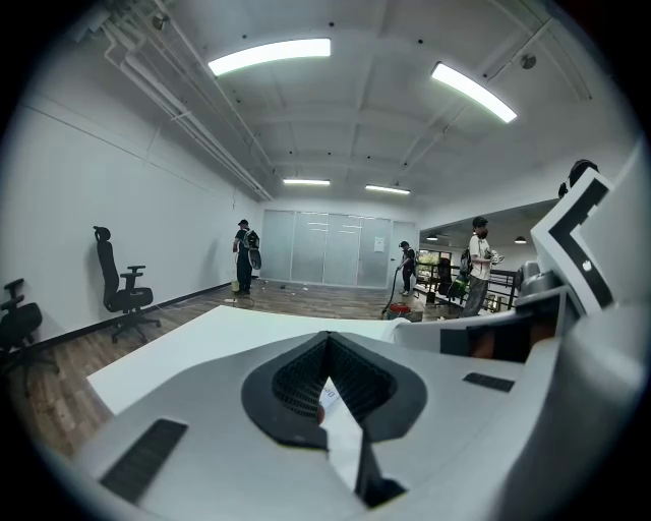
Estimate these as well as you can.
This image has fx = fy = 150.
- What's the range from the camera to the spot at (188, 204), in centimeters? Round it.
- 201 centimeters
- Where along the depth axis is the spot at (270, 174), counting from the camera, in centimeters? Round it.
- 411 centimeters
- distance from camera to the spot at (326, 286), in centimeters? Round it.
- 451 centimeters
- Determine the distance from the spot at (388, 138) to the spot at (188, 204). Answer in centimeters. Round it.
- 410 centimeters
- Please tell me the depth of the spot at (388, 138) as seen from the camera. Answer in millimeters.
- 2687 millimeters
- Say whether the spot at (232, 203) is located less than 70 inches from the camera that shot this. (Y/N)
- N
